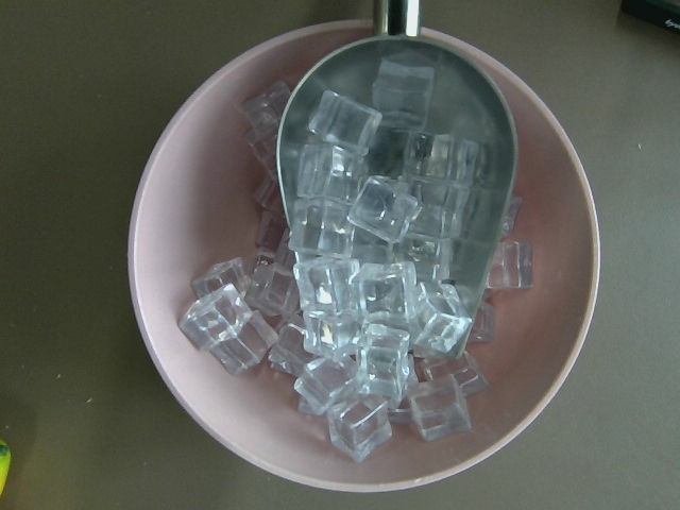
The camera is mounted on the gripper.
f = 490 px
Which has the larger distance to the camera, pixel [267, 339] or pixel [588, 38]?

Pixel [588, 38].

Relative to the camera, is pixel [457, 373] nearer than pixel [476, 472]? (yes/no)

Yes.

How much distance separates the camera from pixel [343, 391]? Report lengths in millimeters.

227 mm.

